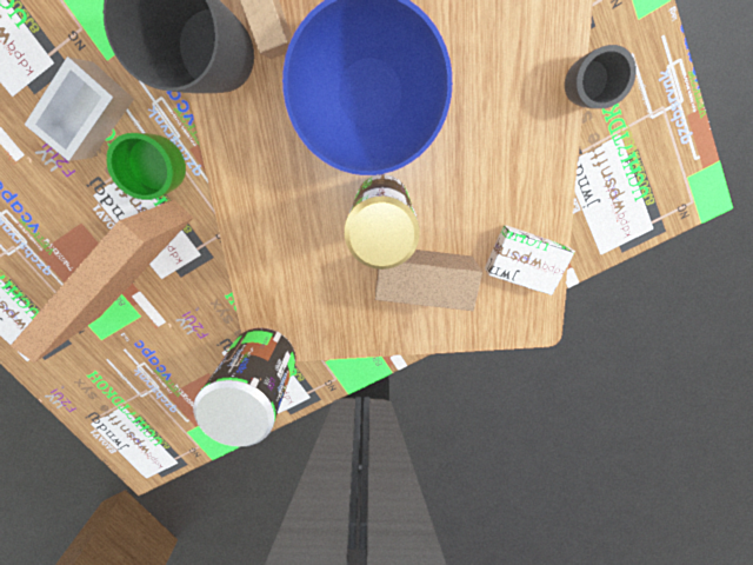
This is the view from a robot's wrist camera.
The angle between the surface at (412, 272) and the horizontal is 0°.
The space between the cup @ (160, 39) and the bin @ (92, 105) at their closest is 0.056 m.
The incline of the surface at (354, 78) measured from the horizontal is 0°.
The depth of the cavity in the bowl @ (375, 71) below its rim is 0.061 m.
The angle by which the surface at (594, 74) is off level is 0°.
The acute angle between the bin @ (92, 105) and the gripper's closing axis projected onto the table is 47°.
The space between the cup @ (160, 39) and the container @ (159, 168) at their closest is 0.055 m.
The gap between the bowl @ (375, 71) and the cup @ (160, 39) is 0.037 m.
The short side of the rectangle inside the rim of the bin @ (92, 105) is 0.030 m.
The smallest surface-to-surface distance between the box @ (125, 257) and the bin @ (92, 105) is 0.079 m.
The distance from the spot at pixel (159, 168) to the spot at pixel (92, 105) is 0.076 m.
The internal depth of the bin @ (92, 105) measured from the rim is 0.026 m.
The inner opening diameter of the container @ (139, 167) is 0.050 m.
